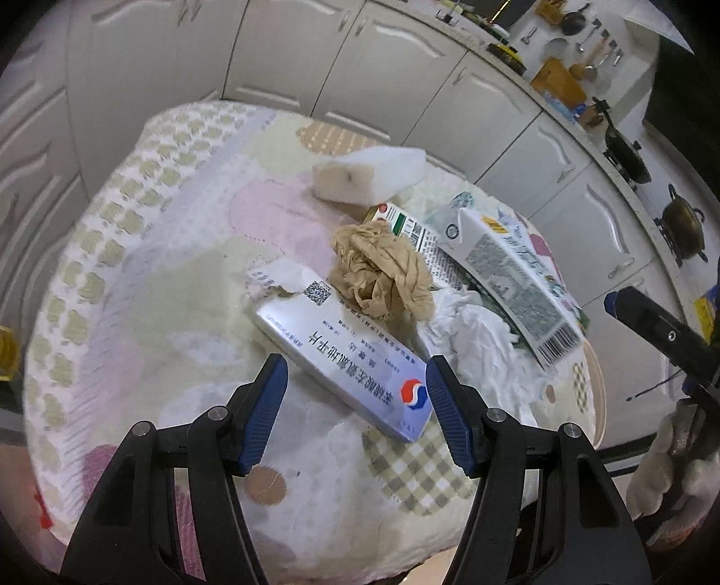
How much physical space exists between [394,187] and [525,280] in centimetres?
11.6

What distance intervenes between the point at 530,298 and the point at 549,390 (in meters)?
0.163

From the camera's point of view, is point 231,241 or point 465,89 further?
point 465,89

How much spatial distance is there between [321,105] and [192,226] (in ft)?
3.977

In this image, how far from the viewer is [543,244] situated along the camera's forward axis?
390 millimetres

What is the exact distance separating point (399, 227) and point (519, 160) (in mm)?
1264

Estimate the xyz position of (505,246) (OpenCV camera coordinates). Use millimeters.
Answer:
(95, -30, 157)

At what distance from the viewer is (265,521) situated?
0.321 ft

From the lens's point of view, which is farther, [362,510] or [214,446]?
[362,510]

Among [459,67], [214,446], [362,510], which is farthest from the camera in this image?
[459,67]

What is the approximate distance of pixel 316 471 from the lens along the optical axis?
123 mm

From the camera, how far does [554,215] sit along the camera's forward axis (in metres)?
0.823

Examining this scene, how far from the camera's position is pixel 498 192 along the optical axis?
1.156 metres

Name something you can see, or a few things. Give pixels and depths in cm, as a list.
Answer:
- silver medicine box (342, 356): 13.9 cm
- crumpled brown paper (383, 275): 14.2 cm
- patterned cloth (158, 270): 13.6 cm
- white foam block (369, 173): 17.7 cm

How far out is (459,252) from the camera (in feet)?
0.592

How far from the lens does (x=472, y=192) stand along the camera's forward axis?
34.6 cm

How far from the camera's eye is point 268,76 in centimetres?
90.4

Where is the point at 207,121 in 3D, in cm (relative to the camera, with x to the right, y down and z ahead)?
(-15.0, -17.4, 21.0)
